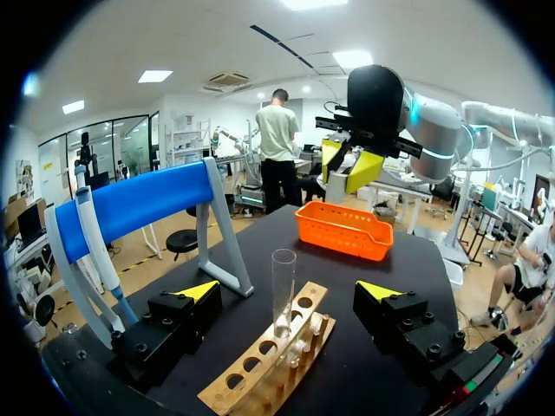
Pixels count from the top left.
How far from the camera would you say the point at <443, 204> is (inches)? 136.7 in
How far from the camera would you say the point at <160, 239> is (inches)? 75.7 in
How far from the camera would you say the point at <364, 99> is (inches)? 6.6 in
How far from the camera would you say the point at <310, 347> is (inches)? 8.5 in
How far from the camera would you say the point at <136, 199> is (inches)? 7.2 in
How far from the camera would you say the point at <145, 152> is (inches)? 165.0 in
